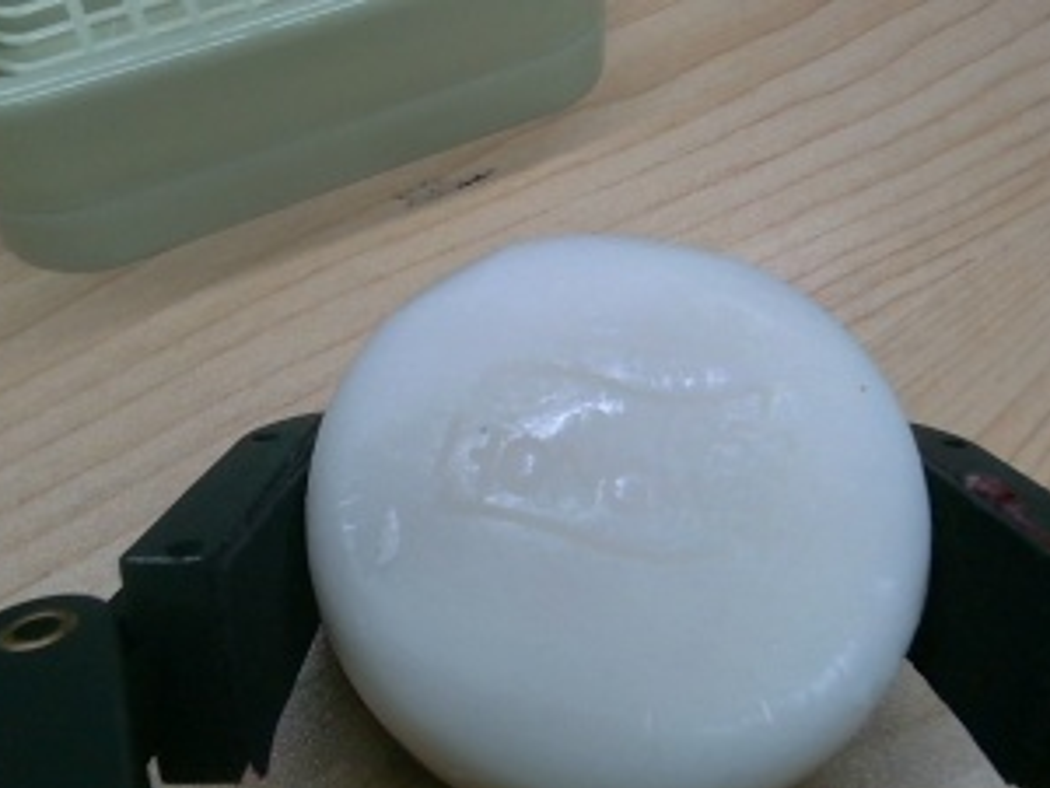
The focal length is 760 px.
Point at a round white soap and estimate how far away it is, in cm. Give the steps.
Location: (617, 513)
Edge pixels: (309, 535), (925, 535)
Size in the image = 925 - 309 = 616 px
Physical size ≈ 6.0 cm
Distance = focal length × physical size / size in the image = 760 × 6.0 / 616 = 7.4 cm
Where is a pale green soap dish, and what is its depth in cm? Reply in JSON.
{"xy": [131, 120], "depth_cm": 11.3}
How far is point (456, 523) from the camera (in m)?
0.071
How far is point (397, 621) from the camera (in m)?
0.069
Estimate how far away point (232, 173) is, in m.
0.128
